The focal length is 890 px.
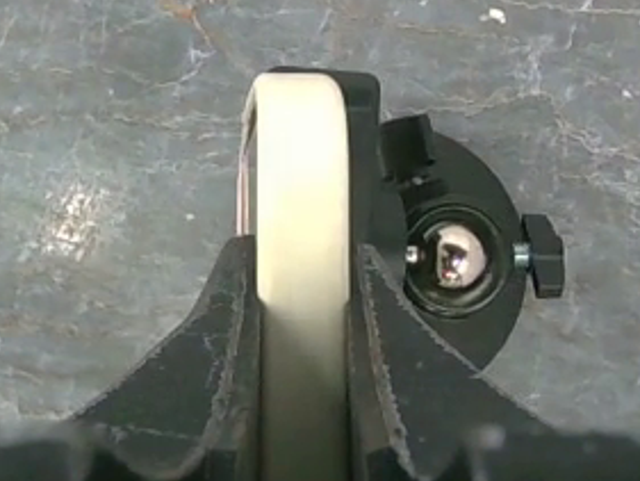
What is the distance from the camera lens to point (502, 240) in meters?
0.345

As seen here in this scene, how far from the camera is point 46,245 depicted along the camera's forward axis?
36.7 centimetres

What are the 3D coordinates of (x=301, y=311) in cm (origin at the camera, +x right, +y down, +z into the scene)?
(-0.2, 0.9, 11.6)

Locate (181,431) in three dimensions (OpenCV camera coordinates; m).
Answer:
(-0.012, 0.016, 0.078)

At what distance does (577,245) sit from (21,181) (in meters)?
0.231

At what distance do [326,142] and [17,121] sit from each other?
11.20 inches

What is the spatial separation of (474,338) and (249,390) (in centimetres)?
25.9

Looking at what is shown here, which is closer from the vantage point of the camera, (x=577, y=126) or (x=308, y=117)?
(x=308, y=117)

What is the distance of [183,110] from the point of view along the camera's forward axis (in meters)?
0.371

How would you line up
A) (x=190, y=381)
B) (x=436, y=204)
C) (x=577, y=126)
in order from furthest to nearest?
(x=577, y=126)
(x=436, y=204)
(x=190, y=381)

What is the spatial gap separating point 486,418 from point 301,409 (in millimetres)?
38

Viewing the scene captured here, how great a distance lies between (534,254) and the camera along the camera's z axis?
345 mm

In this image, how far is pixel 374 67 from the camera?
372mm

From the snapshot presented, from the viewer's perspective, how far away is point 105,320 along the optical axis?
0.366m

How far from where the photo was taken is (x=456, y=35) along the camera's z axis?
14.72 inches

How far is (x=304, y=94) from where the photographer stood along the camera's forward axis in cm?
12.1

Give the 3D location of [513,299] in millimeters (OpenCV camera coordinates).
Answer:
(74, 22, 345)

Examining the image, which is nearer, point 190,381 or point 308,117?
point 190,381

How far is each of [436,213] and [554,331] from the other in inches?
2.88

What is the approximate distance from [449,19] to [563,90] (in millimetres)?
57

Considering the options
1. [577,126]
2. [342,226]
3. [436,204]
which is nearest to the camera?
[342,226]

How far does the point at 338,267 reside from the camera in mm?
118
